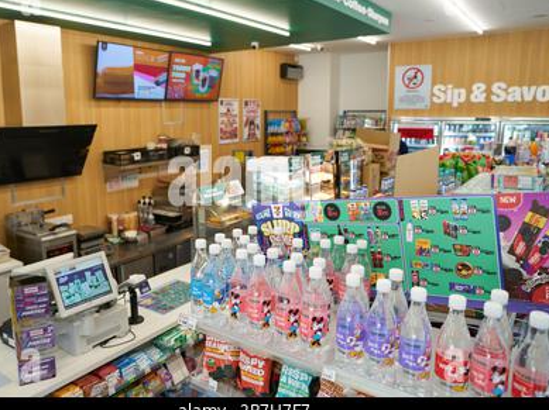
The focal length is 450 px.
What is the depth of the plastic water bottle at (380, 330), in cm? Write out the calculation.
Endpoints: (384, 278), (378, 382)
Real size ≈ 30.2 cm
Size in pixels = √((384 - 378)² + (382 - 278)²) = 104 px
Distance = focal length × real size / size in pixels = 450 × 30.2 / 104 = 130.7 cm
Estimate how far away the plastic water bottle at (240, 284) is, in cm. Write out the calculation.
Endpoints: (242, 247), (235, 319)
Real size ≈ 25.8 cm
Size in pixels = √((242 - 235)² + (319 - 247)²) = 72 px
Distance = focal length × real size / size in pixels = 450 × 25.8 / 72 = 161.2 cm
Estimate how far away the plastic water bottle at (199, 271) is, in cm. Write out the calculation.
Endpoints: (201, 237), (193, 313)
Real size ≈ 28.9 cm
Size in pixels = √((201 - 193)² + (313 - 237)²) = 76 px
Distance = focal length × real size / size in pixels = 450 × 28.9 / 76 = 171.1 cm
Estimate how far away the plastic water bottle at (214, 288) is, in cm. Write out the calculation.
Endpoints: (215, 243), (215, 321)
Real size ≈ 28.9 cm
Size in pixels = 321 - 243 = 78 px
Distance = focal length × real size / size in pixels = 450 × 28.9 / 78 = 166.7 cm
